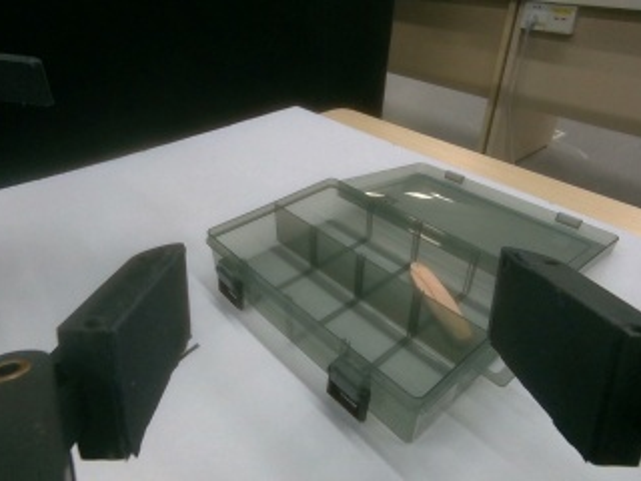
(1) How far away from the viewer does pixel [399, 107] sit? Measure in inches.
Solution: About 97.9 inches
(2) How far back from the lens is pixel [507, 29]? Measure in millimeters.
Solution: About 1456 millimeters
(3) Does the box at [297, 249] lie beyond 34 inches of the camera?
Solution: No
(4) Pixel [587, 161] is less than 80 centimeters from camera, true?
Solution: No
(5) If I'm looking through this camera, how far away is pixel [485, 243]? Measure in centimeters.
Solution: About 37.3 centimeters
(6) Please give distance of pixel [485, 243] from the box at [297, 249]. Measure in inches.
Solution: About 6.3 inches
